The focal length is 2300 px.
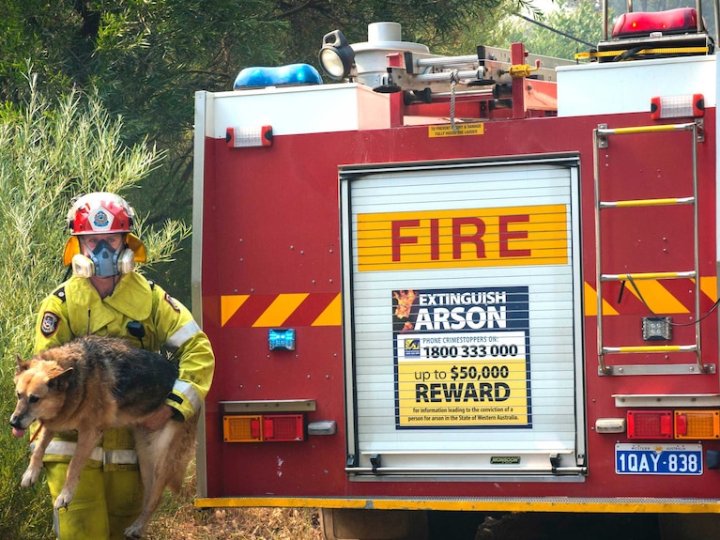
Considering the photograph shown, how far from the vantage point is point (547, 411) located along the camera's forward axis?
1154 cm

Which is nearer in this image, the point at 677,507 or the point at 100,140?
the point at 677,507

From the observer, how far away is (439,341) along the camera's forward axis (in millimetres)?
11764

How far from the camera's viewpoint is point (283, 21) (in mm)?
22269

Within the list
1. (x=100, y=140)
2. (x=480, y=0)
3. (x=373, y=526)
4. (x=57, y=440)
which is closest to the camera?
(x=57, y=440)

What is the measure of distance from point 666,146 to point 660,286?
687 millimetres

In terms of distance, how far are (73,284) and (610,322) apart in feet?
8.59

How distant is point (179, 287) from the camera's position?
22.3 meters

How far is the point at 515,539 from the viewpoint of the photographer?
53.1ft

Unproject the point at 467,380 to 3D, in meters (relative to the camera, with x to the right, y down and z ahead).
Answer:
(0.54, 0.56, 11.71)

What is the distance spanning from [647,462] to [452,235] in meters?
1.55

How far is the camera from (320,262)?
476 inches

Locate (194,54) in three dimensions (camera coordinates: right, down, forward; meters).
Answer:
(-1.53, -2.01, 21.41)

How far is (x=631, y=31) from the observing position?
1284 cm

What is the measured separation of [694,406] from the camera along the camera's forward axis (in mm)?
11080

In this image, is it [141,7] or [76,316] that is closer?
[76,316]

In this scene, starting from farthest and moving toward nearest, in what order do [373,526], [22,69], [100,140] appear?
[22,69], [100,140], [373,526]

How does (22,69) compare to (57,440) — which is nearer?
(57,440)

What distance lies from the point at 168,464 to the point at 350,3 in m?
13.5

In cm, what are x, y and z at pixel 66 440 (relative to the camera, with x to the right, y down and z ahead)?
(-137, 80, 1075)

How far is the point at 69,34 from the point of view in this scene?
2068 centimetres

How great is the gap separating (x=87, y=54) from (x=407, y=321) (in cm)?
953

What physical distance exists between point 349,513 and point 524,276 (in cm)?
206
